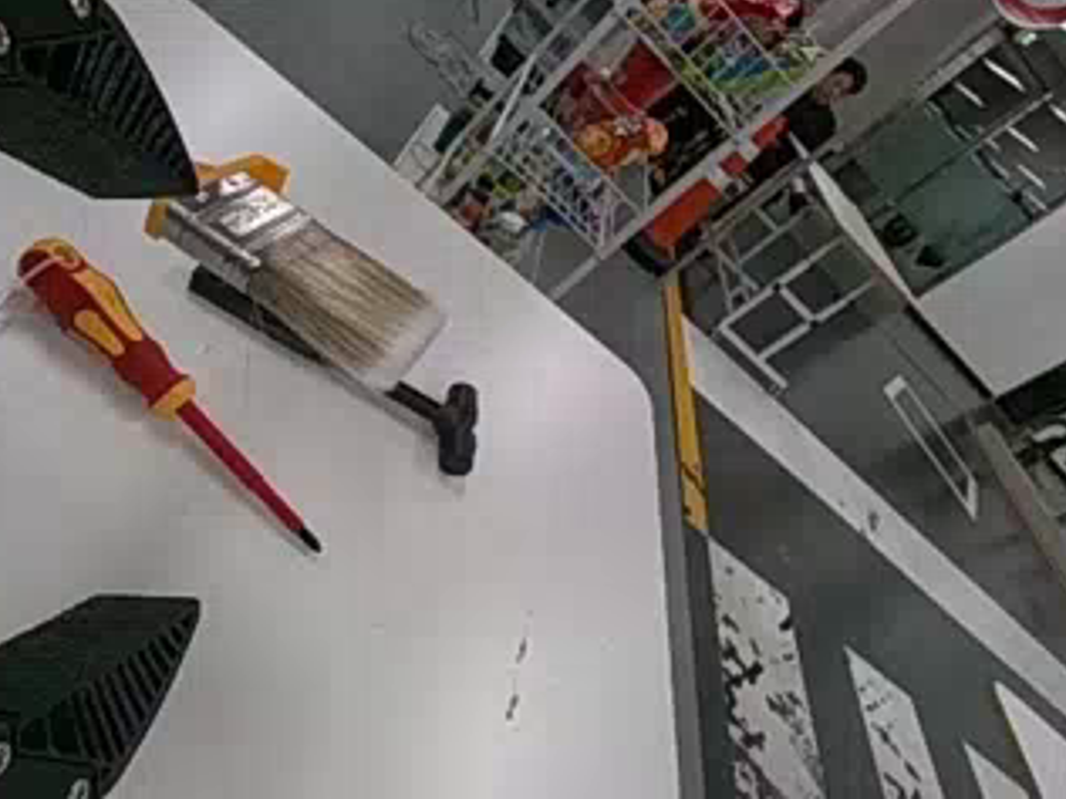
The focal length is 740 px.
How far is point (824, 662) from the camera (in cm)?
226.5
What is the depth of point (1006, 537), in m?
5.185
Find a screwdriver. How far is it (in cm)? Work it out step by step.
Pixel: (82, 298)
Endpoints: (30, 249), (304, 523)
Apparent size = sqrt((304 - 30)^2 + (523 - 249)^2) = 387 px
True size ≈ 18.3 cm
Distance = focal length * true size / apparent size = 740 * 18.3 / 387 = 35.0 cm
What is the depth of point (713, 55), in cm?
103.7
